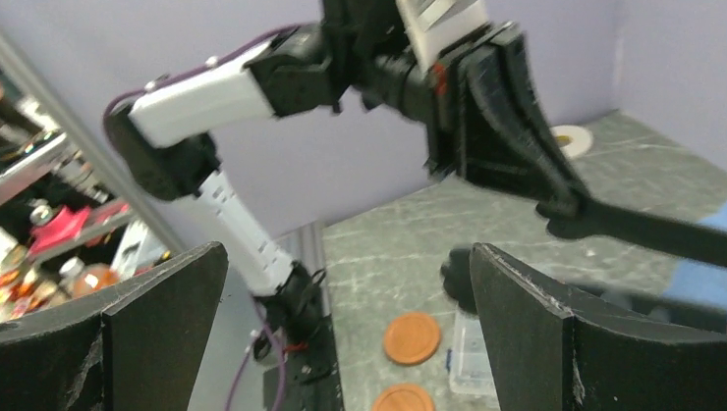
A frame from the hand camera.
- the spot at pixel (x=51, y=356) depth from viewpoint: 7 centimeters
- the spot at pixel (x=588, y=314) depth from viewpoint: 8 centimeters
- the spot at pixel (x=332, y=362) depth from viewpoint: 68 centimeters
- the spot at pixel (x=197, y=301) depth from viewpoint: 13 centimeters
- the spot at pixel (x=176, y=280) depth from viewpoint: 11 centimeters
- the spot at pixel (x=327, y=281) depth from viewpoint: 83 centimeters
